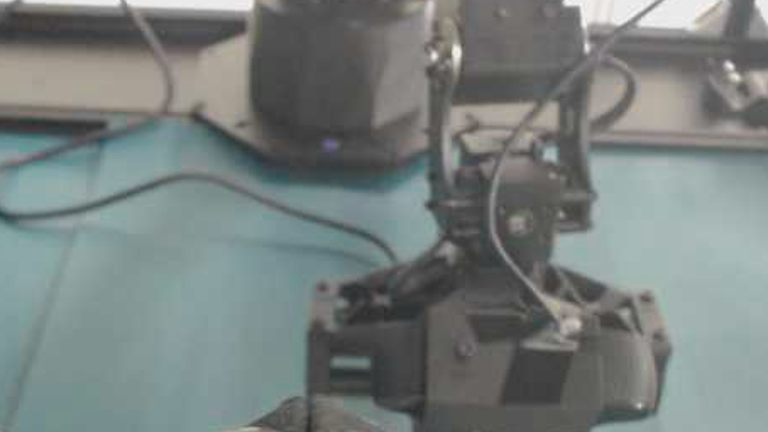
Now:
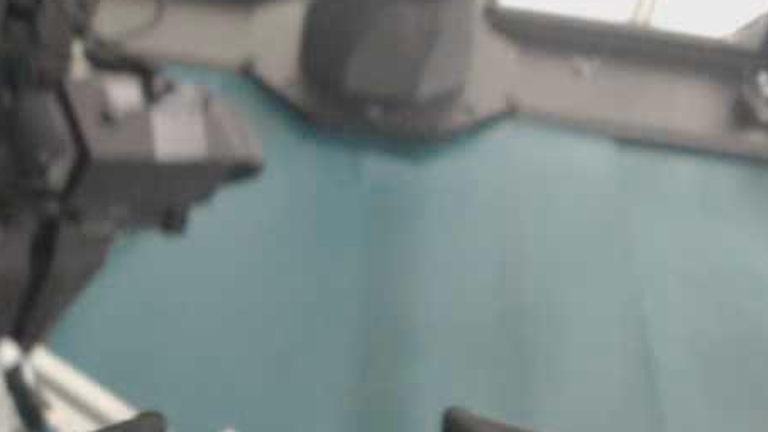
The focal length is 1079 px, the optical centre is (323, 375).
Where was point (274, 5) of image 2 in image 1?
[220, 47]
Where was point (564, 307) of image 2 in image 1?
hidden
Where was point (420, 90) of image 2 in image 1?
[375, 118]
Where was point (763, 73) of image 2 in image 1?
[729, 61]
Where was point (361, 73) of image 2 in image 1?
[312, 106]
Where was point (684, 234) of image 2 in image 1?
[664, 236]
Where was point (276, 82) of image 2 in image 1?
[228, 124]
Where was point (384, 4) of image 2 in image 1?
[328, 33]
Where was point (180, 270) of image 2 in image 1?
[140, 331]
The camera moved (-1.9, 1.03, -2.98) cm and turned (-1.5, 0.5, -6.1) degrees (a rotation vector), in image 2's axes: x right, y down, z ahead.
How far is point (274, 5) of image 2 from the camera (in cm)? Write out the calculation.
In image 1: (220, 47)
Lens distortion: small
Without the rotation = (220, 47) rotated by (1.5, -0.5, 6.1) degrees = (247, 6)
Parallax in x = 247 − 274 = -27 px
Pixels from centre = 247 − 323 = -76 px
Depth = (focal length × move right − pixels from centre × move ahead) / parallax = (1079 × (-1.9) − (-76) × (-2.98)) / (-27) = (-2050.1 − 226.48) / (-27) = -2276.58 / (-27) = 84.3 cm
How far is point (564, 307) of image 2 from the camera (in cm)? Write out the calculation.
In image 1: hidden, so can't triangulate
Depth ≈ 64.1 cm
